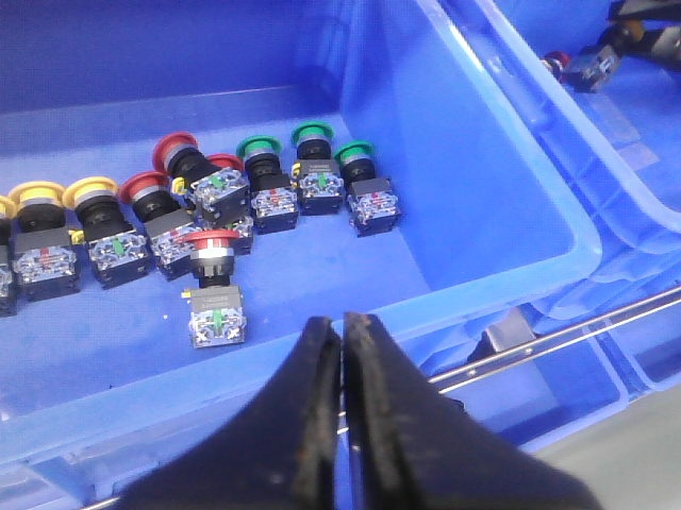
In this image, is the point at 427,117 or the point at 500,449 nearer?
the point at 500,449

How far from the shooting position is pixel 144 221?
389 millimetres

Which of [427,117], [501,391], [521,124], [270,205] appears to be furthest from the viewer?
[501,391]

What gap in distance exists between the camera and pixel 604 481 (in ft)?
3.934

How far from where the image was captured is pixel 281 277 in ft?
1.339

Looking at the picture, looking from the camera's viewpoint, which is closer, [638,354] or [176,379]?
[176,379]

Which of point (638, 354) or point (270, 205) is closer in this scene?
point (270, 205)

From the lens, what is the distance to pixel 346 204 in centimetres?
45.2

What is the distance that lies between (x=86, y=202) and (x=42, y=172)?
69mm

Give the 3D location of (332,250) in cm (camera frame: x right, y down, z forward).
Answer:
(-0.7, 1.6, 43.1)

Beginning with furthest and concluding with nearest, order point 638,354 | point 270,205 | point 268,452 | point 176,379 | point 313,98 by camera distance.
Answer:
point 638,354 → point 313,98 → point 270,205 → point 176,379 → point 268,452

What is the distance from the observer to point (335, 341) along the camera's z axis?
126 millimetres

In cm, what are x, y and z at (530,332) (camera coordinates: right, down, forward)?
(14.9, 7.9, 41.3)

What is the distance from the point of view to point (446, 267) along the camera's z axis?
15.83 inches

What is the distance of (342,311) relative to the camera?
15.86 inches

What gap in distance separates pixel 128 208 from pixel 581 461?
4.012 feet

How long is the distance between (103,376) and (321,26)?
33.9 centimetres

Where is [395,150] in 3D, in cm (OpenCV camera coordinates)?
(4.5, -6.8, 43.6)

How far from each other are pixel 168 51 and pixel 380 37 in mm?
176

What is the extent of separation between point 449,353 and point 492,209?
0.098 m

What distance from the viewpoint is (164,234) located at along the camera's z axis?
1.235 feet

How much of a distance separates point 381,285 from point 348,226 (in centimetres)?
5.9

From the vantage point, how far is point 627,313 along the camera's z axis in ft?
1.547
